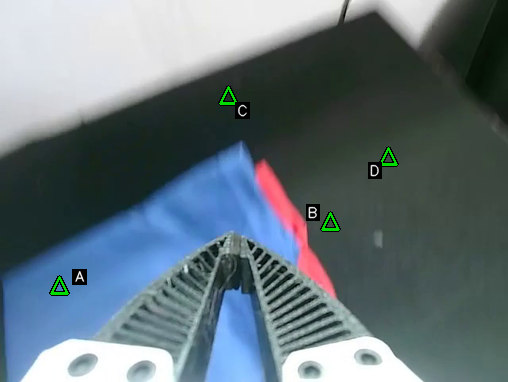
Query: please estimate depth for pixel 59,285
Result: I'd say 28.2 centimeters.
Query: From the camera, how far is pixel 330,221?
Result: I'd say 30.5 centimeters.
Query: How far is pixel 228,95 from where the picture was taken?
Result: 37.4 centimeters.
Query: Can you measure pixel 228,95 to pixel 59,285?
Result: About 23.0 centimeters, straight-line.
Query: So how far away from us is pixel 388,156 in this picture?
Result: That's 33.4 centimeters.
